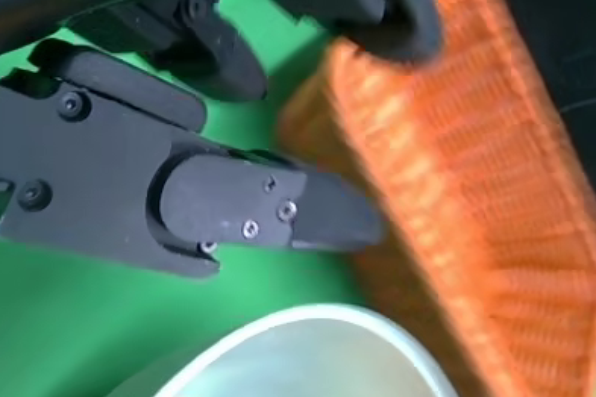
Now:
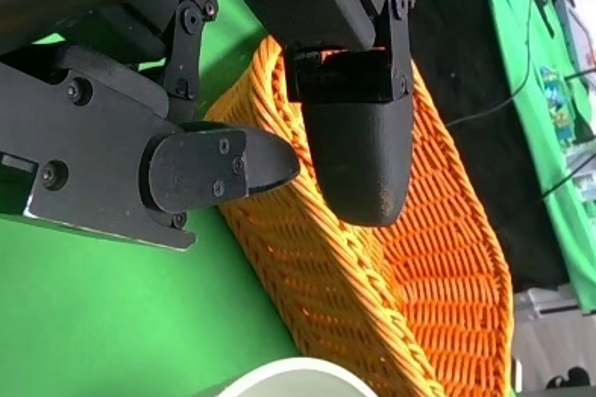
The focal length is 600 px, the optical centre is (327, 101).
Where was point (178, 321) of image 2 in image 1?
[256, 291]
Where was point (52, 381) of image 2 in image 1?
[136, 334]
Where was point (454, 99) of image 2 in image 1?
[571, 82]
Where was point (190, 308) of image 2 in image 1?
[268, 279]
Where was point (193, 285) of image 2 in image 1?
[273, 258]
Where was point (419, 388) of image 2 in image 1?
[489, 381]
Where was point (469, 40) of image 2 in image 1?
[590, 20]
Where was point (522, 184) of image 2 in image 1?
out of view
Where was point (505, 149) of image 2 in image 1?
out of view
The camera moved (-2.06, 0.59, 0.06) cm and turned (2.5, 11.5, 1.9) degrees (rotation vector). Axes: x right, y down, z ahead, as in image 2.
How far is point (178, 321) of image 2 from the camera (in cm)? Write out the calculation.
Same point in image 1: (256, 291)
Lens distortion: small
With the camera's turn undone = (256, 291) rotated by (-2.5, -11.5, -1.9) degrees = (134, 334)
Disparity in x = 134 - 178 = -44 px
Pixels from centre = 134 - 327 = -193 px
Depth = (focal length · move right - pixels from centre · move ahead) / disparity = (600 · (-2.06) - (-193) · 0.06) / (-44) = (-1236 - (-11.58)) / (-44) = -1224.42 / (-44) = 27.8 cm
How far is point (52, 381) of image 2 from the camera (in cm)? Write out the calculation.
Same point in image 1: (136, 334)
Lens distortion: small
With the camera's turn undone = (136, 334) rotated by (-2.5, -11.5, -1.9) degrees = (-4, 397)
Disparity in x = -4 - 52 = -56 px
Pixels from centre = -4 - 327 = -331 px
Depth = (focal length · move right - pixels from centre · move ahead) / disparity = (600 · (-2.06) - (-331) · 0.06) / (-56) = (-1236 - (-19.86)) / (-56) = -1216.14 / (-56) = 21.7 cm
